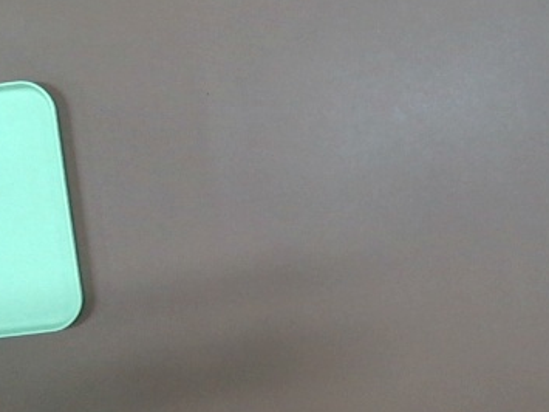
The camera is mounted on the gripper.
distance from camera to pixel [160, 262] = 65 cm
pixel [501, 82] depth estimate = 60 cm
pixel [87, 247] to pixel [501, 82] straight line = 47 cm
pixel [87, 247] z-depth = 66 cm
